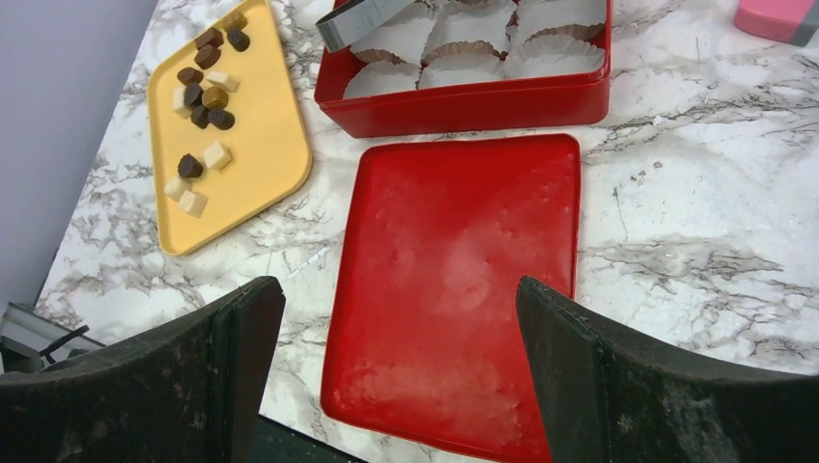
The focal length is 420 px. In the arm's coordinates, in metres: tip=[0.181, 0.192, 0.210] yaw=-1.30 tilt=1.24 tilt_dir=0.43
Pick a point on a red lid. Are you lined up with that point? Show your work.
Red lid: pixel (464, 270)
Where the gripper would land if lowered straight down: (512, 335)
Offset right in the picture ≈ -0.035 m
Offset up in the picture ≈ 0.054 m
Picture right, in the arm's axes = (cos(yaw), sin(yaw)) = (cos(-1.30), sin(-1.30)) = (0.267, -0.964)
Picture up, in the arm's axes = (-sin(yaw), cos(yaw)) = (0.964, 0.267)
Move = offset right × picture right + offset up × picture up = -0.035 × (0.267, -0.964) + 0.054 × (0.964, 0.267) = (0.043, 0.048) m
Target = tip + move = (0.181, 0.192) + (0.043, 0.048) = (0.224, 0.240) m
Length of the move = √(0.043² + 0.048²) = 0.064 m
Lined up (within 0.02 m)? 0.064 ≥ 0.02, so no
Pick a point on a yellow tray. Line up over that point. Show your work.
Yellow tray: pixel (261, 164)
Where the gripper would land if lowered straight down: (512, 335)
Offset right in the picture ≈ -0.263 m
Offset up in the picture ≈ 0.200 m
Picture right, in the arm's axes = (cos(yaw), sin(yaw)) = (cos(-1.30), sin(-1.30)) = (0.267, -0.964)
Picture up, in the arm's axes = (-sin(yaw), cos(yaw)) = (0.964, 0.267)
Move = offset right × picture right + offset up × picture up = -0.263 × (0.267, -0.964) + 0.200 × (0.964, 0.267) = (0.123, 0.307) m
Target = tip + move = (0.181, 0.192) + (0.123, 0.307) = (0.304, 0.499) m
Length of the move = √(0.123² + 0.307²) = 0.331 m
Already lined up (within 0.02 m)? 0.331 ≥ 0.02, so no
